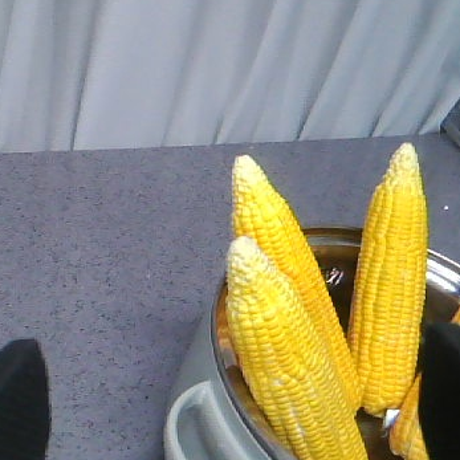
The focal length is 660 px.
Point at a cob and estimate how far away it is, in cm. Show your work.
Pixel: (280, 349)
Opposite edges: (250, 389), (327, 358)
Size in pixels = sqrt((327 - 250)^2 + (389 - 358)^2) = 83 px
Physical size: about 4.3 cm
Depth = focal length * physical size / size in pixels = 660 * 4.3 / 83 = 34.2 cm
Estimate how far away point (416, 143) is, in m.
0.963
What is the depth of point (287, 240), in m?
0.388
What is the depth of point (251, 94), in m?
0.786
